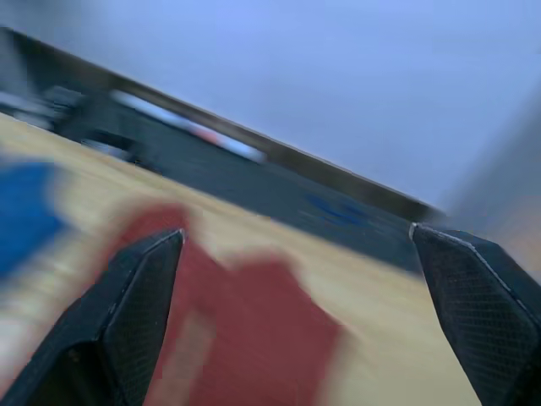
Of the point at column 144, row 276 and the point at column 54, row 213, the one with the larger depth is the point at column 54, row 213.
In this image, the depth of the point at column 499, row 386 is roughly 6.5 cm.
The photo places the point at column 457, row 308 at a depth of 7.9 cm.
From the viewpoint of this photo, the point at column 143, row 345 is 7.2 cm away.
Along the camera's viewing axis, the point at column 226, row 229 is 29.9 cm out.
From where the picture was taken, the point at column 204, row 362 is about 22.6 cm away.
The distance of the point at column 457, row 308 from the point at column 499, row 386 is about 1.8 cm.
